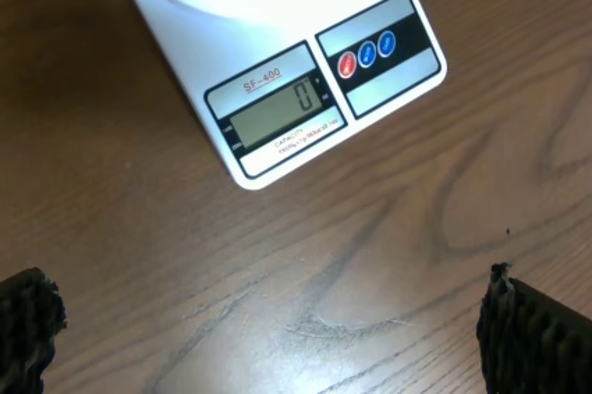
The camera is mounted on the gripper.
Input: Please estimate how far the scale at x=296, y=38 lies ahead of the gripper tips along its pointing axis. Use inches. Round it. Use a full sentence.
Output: Counting only the direction the gripper points, the scale at x=296, y=38 is ahead of the jaw tips by 7 inches.
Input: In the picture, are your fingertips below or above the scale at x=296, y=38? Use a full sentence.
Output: In the picture, the fingertips are below the scale at x=296, y=38.
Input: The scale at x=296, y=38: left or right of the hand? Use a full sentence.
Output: To bring the tool in line with the scale at x=296, y=38, nudge it right.
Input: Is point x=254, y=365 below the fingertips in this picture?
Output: Yes.
